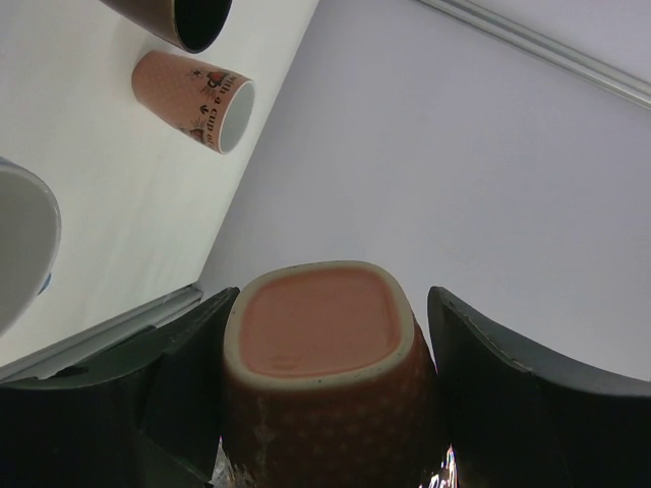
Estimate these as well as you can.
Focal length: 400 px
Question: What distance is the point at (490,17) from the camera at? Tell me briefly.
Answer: The camera is separated from the point at (490,17) by 754 mm.

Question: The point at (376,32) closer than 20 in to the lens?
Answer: No.

